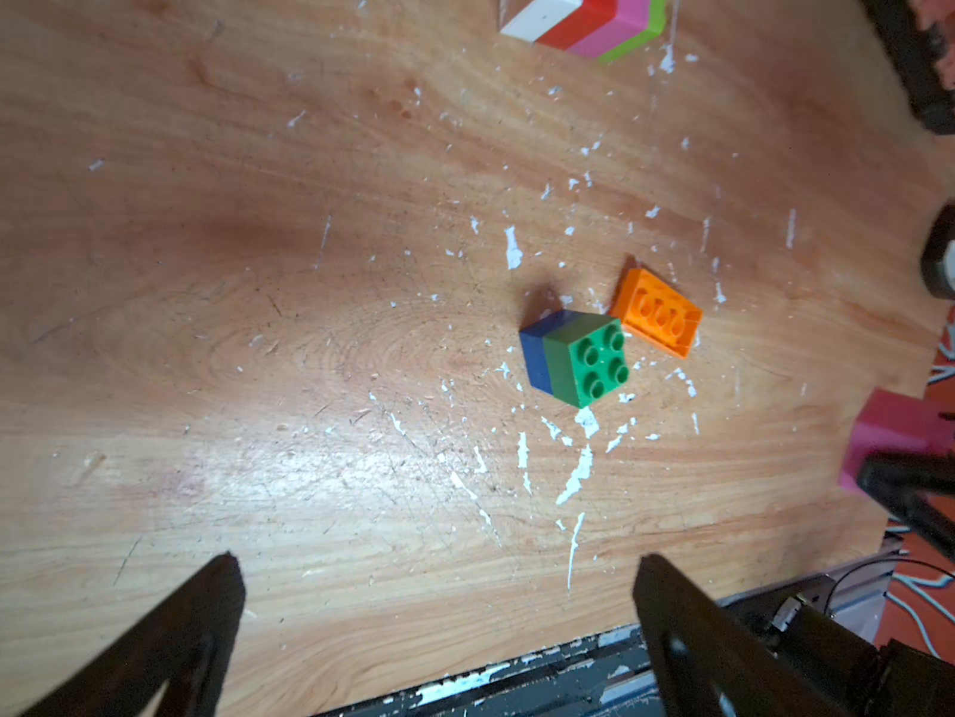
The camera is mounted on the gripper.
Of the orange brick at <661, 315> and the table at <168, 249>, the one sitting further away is the orange brick.
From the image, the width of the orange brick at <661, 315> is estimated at 3 cm.
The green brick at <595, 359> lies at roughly 18 cm from the camera.
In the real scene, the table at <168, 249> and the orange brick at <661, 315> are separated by 25 cm, point to point.
